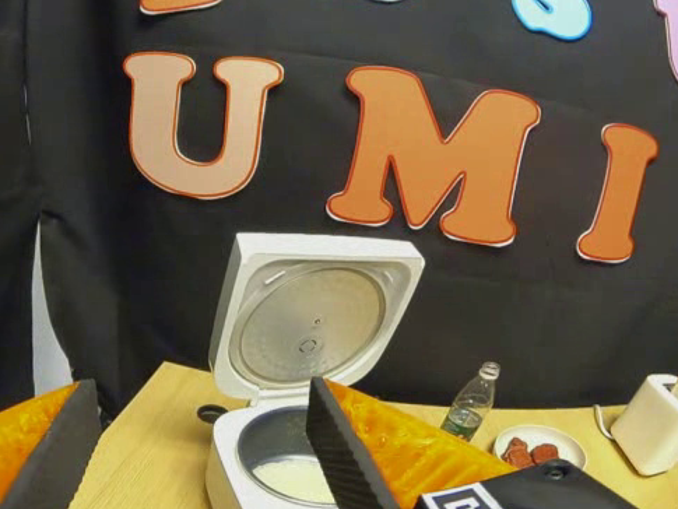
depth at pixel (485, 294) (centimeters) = 85
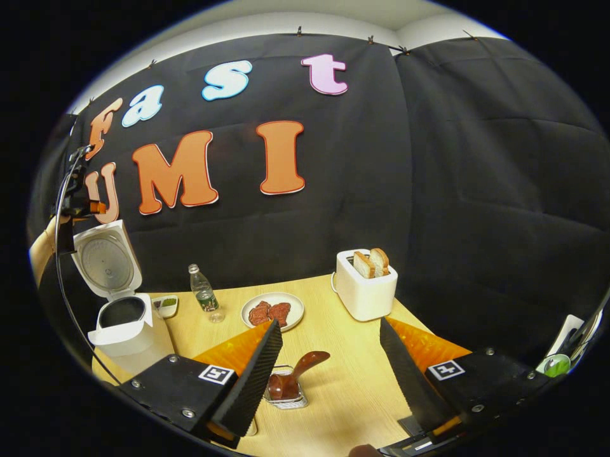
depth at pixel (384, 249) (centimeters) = 88
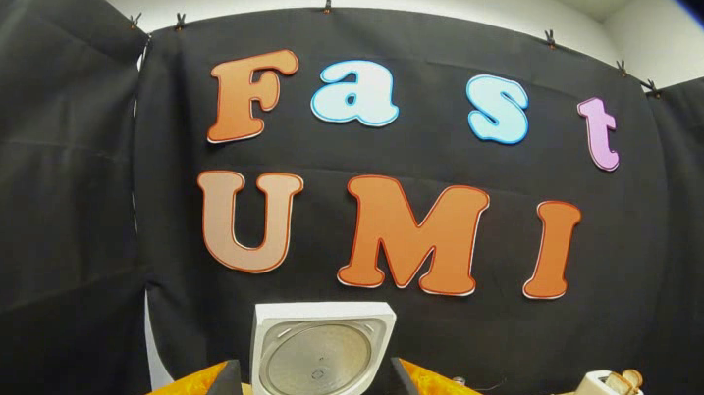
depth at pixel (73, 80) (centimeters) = 55
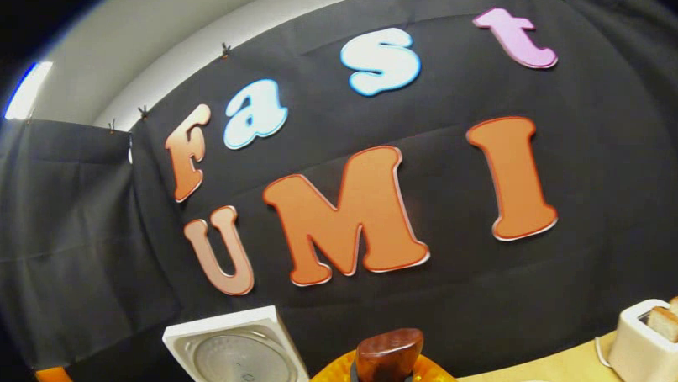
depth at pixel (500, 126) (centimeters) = 53
